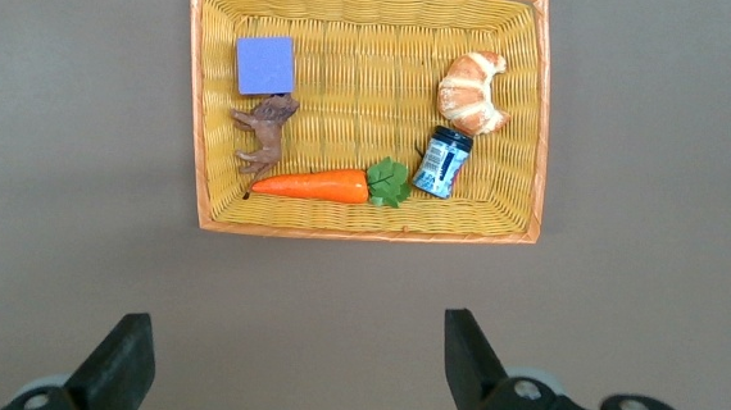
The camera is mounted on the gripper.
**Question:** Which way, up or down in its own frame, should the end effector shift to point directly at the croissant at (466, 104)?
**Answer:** up

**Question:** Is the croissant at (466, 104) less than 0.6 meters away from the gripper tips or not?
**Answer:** yes

